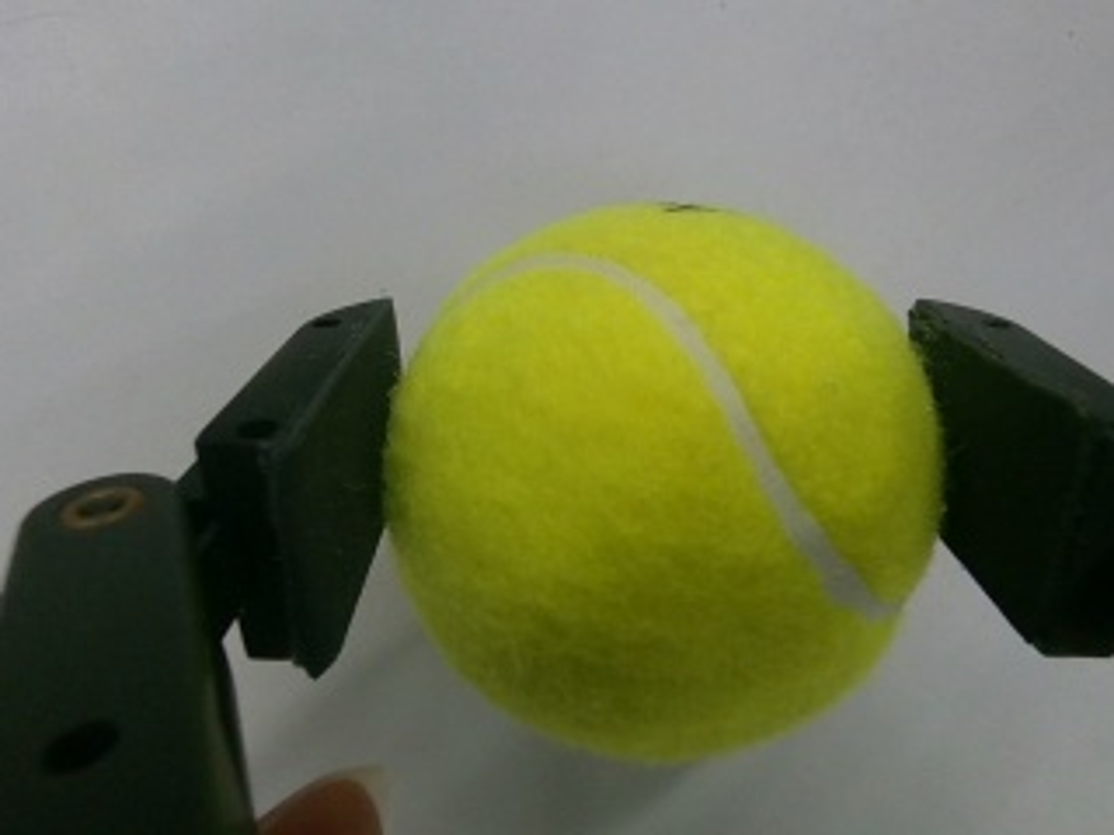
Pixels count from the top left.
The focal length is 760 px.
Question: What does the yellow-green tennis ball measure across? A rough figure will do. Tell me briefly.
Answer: My estimate is 7 centimetres.

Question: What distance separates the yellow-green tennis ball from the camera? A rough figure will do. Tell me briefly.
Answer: 8 centimetres or so.

